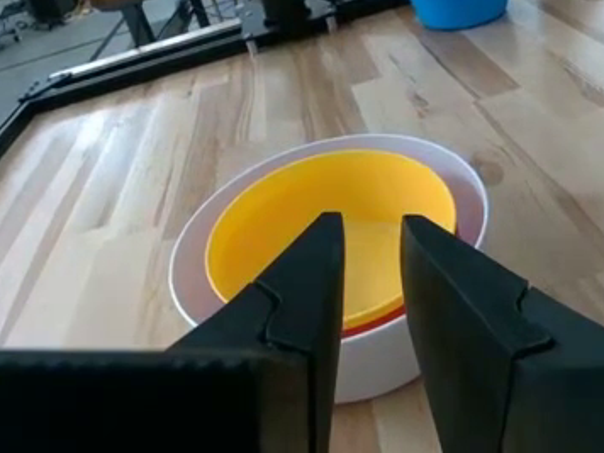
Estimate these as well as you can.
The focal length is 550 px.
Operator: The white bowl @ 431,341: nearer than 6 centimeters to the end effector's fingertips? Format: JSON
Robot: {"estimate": true}
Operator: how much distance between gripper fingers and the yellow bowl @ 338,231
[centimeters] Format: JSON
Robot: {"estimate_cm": 1.7}
